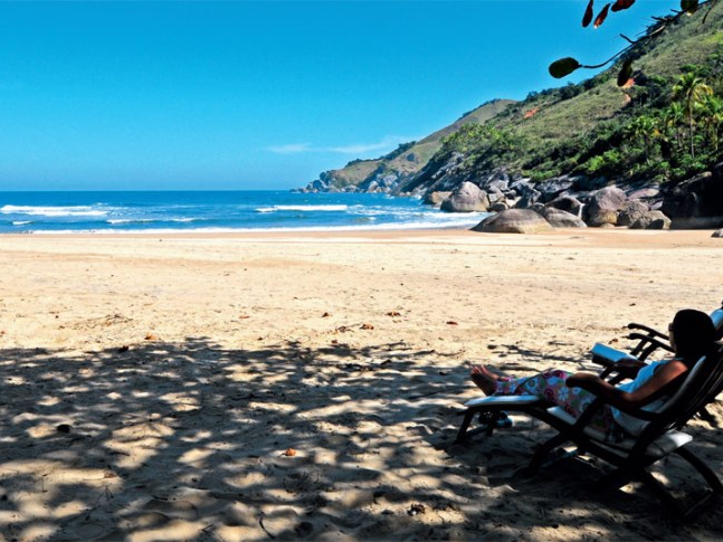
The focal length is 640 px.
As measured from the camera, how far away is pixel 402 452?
4.28 metres

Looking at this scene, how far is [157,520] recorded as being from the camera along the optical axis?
3275 mm

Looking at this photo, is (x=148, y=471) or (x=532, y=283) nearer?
(x=148, y=471)

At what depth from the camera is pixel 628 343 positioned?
24.8ft

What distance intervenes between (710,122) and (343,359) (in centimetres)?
5582

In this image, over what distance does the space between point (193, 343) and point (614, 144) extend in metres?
63.6

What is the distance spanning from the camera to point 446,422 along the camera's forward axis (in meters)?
4.87

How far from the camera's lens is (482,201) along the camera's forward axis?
2650 inches

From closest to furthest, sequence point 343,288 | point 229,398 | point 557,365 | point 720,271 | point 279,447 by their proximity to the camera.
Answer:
point 279,447 → point 229,398 → point 557,365 → point 343,288 → point 720,271

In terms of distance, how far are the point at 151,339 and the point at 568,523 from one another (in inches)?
214

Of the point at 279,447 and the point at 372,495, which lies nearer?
the point at 372,495

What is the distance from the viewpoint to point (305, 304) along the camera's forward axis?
1010 centimetres

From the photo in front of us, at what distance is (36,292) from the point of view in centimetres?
1060

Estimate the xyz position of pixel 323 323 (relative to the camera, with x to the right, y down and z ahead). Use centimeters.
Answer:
(-52, 71, 866)

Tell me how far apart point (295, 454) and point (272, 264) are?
38.8ft

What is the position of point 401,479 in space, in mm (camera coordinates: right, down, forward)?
(238, 1248, 3855)

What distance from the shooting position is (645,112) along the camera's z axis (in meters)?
73.3

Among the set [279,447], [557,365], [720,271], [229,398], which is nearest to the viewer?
[279,447]

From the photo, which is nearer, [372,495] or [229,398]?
[372,495]

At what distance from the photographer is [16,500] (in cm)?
344

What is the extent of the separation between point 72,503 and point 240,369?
2887 mm

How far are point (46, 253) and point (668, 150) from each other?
53481 millimetres

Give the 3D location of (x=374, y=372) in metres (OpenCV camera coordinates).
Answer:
(0.13, 0.99, 6.27)
